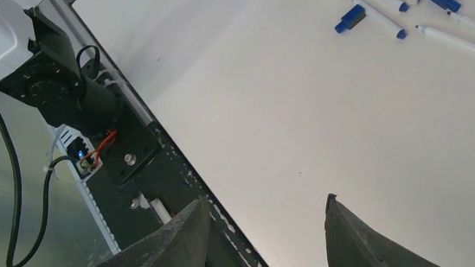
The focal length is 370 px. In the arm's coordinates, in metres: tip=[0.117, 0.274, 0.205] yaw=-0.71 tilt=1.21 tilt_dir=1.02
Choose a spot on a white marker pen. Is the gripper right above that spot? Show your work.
White marker pen: pixel (431, 33)
Going straight down, the gripper lands at: (353, 243)
Gap right in the picture ≈ 0.087 m
Gap up in the picture ≈ 0.197 m
Picture right, in the arm's axes = (cos(yaw), sin(yaw)) = (cos(-0.71), sin(-0.71)) = (0.758, -0.652)
Picture up, in the arm's axes = (-sin(yaw), cos(yaw)) = (0.652, 0.758)
Move = gap right × picture right + gap up × picture up = 0.087 × (0.758, -0.652) + 0.197 × (0.652, 0.758) = (0.194, 0.093) m
Goal = tip + move = (0.117, 0.274) + (0.194, 0.093) = (0.311, 0.367) m
Length of the move = √(0.194² + 0.093²) = 0.215 m
Lined up (within 0.02 m)? 0.215 ≥ 0.02, so no
